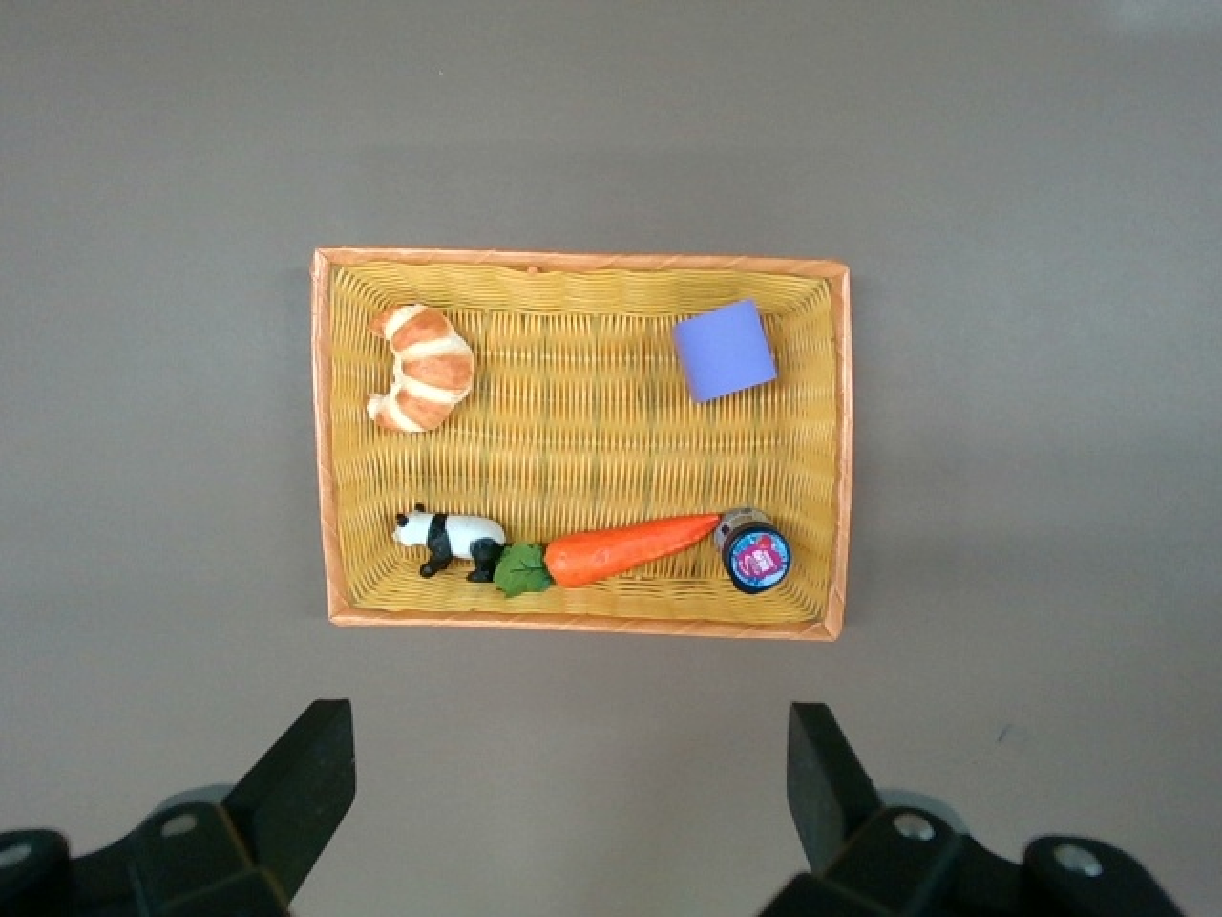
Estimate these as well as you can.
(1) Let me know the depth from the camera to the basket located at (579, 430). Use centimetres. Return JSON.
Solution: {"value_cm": 61.1}
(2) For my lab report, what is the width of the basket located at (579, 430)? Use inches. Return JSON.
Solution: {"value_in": 11.0}
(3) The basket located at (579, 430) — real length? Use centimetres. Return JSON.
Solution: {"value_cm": 39.8}
